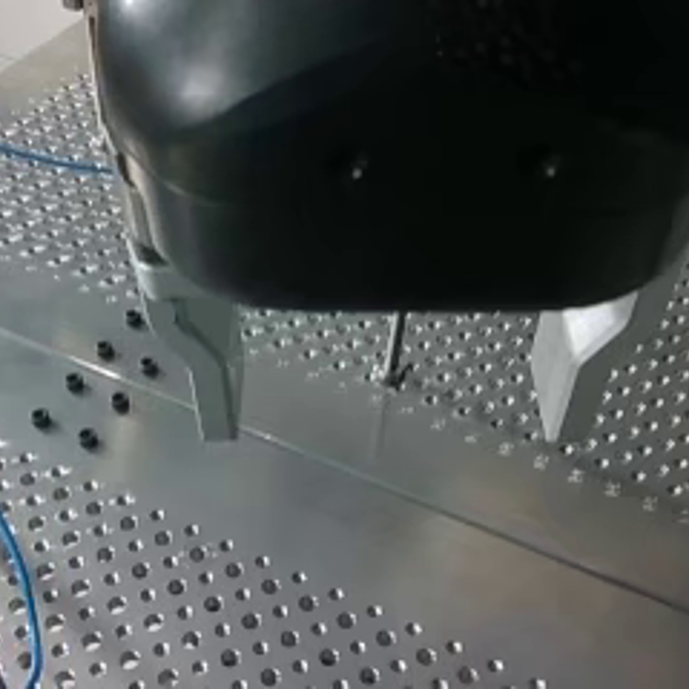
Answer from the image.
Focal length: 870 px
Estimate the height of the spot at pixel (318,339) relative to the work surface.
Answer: 0.0 cm
